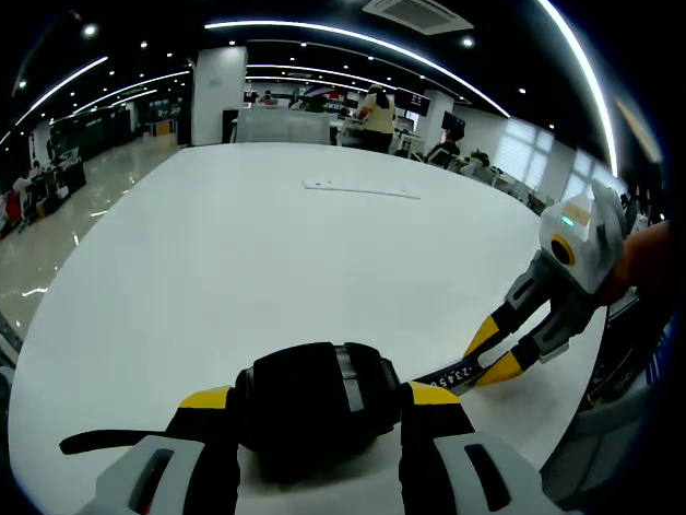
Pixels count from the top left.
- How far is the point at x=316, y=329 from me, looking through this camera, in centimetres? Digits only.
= 19.6
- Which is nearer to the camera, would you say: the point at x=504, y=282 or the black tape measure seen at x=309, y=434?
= black tape measure seen at x=309, y=434
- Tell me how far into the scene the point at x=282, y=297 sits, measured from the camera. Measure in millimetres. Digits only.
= 219
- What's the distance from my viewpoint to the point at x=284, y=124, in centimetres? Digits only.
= 96.9
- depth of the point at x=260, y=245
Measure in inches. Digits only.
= 11.1
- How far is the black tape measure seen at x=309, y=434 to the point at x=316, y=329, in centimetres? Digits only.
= 13.0
